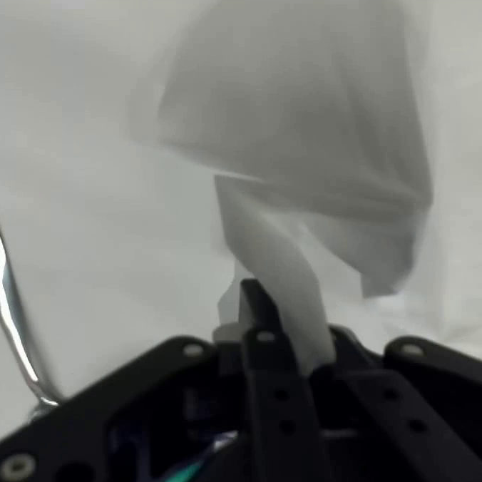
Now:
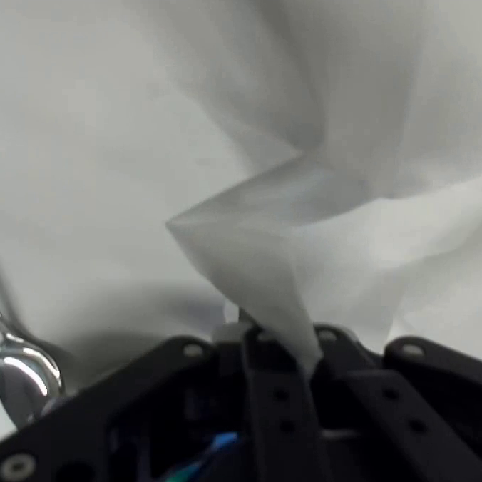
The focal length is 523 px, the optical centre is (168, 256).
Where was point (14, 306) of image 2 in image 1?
[50, 371]
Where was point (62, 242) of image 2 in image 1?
[97, 309]
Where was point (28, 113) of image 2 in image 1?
[68, 196]
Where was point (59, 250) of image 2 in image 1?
[95, 317]
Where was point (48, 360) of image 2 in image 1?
hidden
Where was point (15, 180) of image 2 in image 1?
[55, 255]
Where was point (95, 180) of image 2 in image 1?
[129, 251]
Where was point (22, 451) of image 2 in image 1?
on the gripper
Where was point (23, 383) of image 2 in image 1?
hidden
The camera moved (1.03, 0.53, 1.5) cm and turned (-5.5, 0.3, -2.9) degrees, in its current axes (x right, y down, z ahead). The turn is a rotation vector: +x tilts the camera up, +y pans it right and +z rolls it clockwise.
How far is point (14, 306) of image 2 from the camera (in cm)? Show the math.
Match in image 1: (50, 371)
Lens distortion: small
With the camera's turn undone = (50, 371) rotated by (5.5, -0.3, 2.9) degrees = (45, 313)
Disparity in x = 45 - 14 = 31 px
Pixels from centre = 45 - 168 = -123 px
Depth = (focal length * move right - pixels from centre * move ahead) / disparity = (523 * 1.03 - (-123) * 1.5) / 31 = (538.69 - (-184.5)) / 31 = 723.19 / 31 = 23.3 cm
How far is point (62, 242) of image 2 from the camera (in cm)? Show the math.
Match in image 1: (97, 309)
Lens distortion: small
With the camera's turn undone = (97, 309) rotated by (5.5, -0.3, 2.9) degrees = (93, 255)
Disparity in x = 93 - 62 = 31 px
Pixels from centre = 93 - 168 = -75 px
Depth = (focal length * move right - pixels from centre * move ahead) / disparity = (523 * 1.03 - (-75) * 1.5) / 31 = (538.69 - (-112.5)) / 31 = 651.19 / 31 = 21.0 cm
